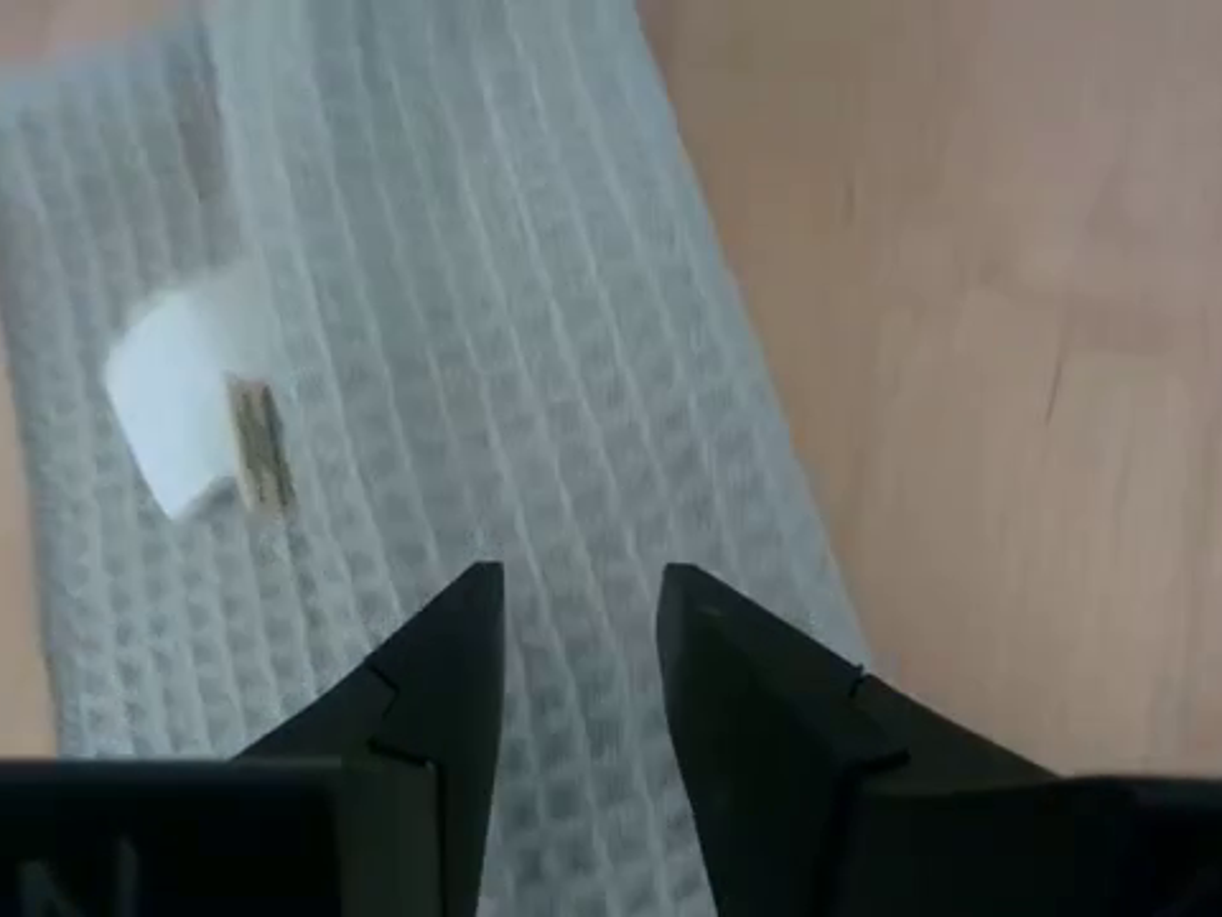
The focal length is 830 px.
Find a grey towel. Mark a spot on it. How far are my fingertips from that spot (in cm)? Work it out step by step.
Where the fingertips would meet: pixel (587, 610), depth ~ 11.0 cm
Grey towel: pixel (411, 149), depth ~ 15.0 cm
Forward = object depth - fingertip depth = 15.0 - 11.0 = 4.0 cm
Right of the fingertips ~ -2.8 cm
Down from the fingertips ~ -7.7 cm
Total distance = sqrt(forward**2 + right**2 + down**2) = sqrt(4.0**2 + (-2.8)**2 + (-7.7)**2) = 9.1 cm
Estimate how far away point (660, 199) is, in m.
0.143
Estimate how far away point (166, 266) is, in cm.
16.5
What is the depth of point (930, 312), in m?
0.137
